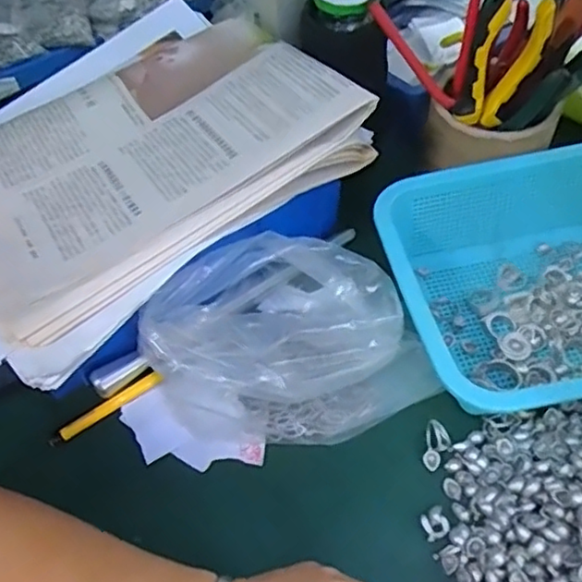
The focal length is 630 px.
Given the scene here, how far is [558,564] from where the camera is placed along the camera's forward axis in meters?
0.36

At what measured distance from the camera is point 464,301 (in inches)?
19.41

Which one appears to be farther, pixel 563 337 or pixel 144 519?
pixel 563 337

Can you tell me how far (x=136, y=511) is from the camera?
1.357ft

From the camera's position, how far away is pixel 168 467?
0.43 m

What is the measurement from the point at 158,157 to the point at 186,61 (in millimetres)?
113

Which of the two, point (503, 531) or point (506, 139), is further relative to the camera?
point (506, 139)

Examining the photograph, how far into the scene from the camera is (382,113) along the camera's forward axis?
1.902ft

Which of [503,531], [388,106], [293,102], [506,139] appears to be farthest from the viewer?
[388,106]

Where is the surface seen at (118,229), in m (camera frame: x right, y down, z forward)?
(-0.113, -0.040, 0.408)

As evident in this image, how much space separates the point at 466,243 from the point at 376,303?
123 mm

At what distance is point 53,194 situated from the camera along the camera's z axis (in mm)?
445

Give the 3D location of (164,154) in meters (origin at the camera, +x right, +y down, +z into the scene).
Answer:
(-0.090, -0.098, 0.445)

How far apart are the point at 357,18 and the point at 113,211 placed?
23.1 cm

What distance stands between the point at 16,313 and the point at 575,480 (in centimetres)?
35.2

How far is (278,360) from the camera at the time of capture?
16.47 inches

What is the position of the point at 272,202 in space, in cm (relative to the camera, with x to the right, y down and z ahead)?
(-1.3, -6.1, 43.1)

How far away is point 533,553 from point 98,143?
40.2 centimetres

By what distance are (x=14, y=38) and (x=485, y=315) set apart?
218.8 cm

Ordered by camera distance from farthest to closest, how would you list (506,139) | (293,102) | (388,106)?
1. (388,106)
2. (506,139)
3. (293,102)

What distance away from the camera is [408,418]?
1.461ft

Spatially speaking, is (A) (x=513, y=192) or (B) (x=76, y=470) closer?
(B) (x=76, y=470)

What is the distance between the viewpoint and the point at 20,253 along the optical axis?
0.41m
